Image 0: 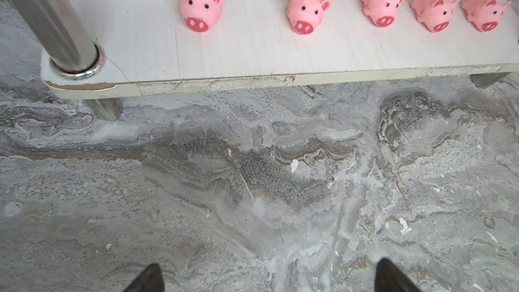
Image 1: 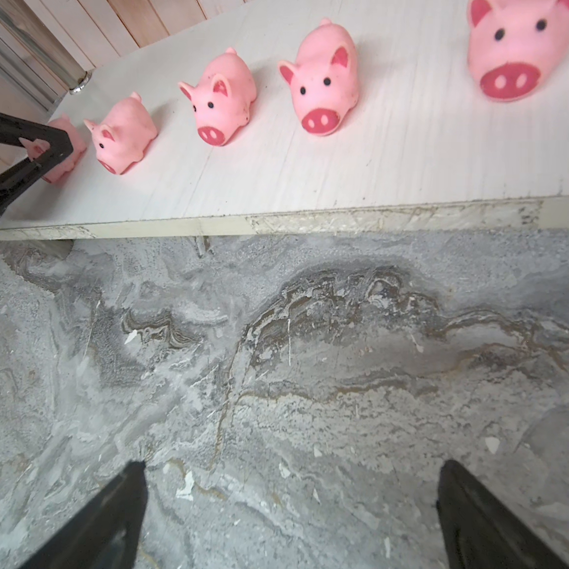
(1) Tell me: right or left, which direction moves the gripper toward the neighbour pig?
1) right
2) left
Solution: 2
